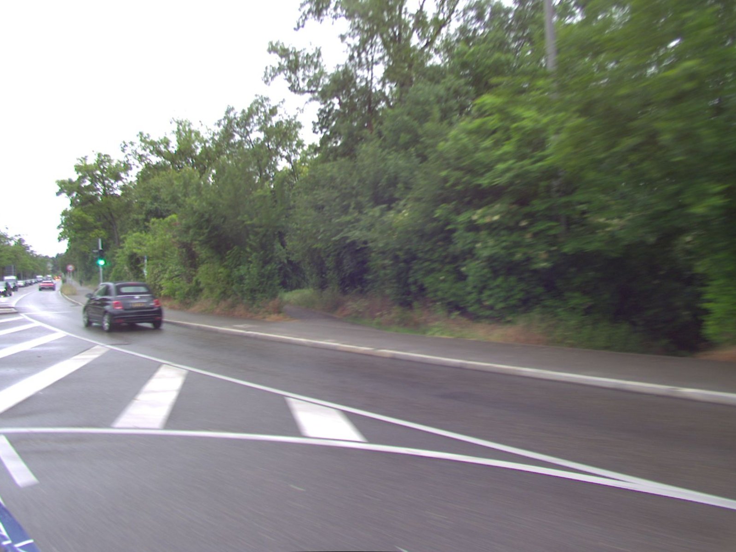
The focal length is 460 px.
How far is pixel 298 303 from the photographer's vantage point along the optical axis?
26074mm

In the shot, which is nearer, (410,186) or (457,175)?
(457,175)

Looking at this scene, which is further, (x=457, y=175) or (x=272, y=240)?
(x=272, y=240)

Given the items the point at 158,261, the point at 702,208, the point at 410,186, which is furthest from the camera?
the point at 158,261

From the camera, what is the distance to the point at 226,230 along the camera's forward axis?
1892 centimetres

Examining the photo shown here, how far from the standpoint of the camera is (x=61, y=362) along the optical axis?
27.9 ft

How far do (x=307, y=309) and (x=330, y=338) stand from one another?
43.2 ft

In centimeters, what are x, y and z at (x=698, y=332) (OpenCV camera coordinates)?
(878, 145, 1255)

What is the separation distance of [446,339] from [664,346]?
5578 mm

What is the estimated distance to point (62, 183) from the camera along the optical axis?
63.9m

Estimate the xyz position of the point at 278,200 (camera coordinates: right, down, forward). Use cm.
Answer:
(-337, -274, 1706)

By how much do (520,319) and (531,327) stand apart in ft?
1.26

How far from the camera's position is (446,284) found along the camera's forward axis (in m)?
12.9

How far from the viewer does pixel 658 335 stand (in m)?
12.9

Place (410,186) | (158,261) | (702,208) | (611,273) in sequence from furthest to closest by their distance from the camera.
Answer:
(158,261) > (410,186) > (611,273) > (702,208)

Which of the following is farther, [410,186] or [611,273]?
[410,186]

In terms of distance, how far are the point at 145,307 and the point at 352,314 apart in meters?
7.56

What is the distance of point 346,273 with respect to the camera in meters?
20.9

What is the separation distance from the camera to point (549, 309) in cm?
1177

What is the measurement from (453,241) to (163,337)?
8703 mm

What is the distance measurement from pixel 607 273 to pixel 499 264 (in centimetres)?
288

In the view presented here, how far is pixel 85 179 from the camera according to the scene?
63537 millimetres

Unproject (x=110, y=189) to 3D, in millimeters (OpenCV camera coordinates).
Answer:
(-36310, -11901, 63318)
